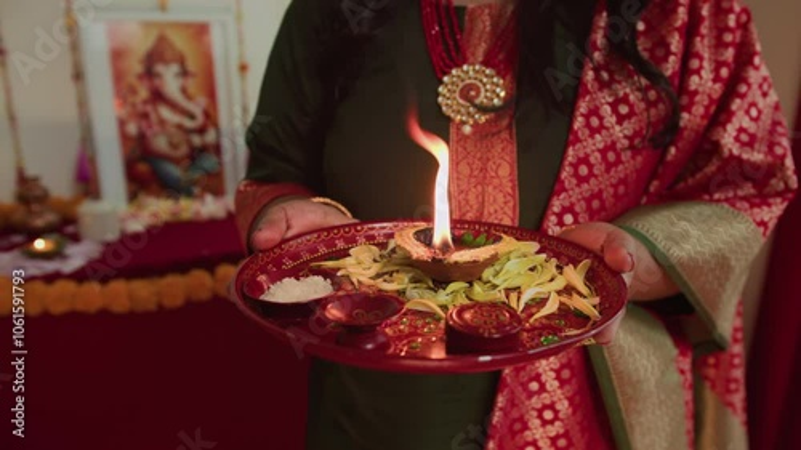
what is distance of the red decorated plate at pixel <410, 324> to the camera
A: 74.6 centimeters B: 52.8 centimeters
A
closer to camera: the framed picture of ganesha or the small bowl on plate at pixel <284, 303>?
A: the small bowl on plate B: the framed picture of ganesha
A
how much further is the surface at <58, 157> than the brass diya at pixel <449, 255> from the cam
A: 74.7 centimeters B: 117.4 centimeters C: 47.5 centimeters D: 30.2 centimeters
B
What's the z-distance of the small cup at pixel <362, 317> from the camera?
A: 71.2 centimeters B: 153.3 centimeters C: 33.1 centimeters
A
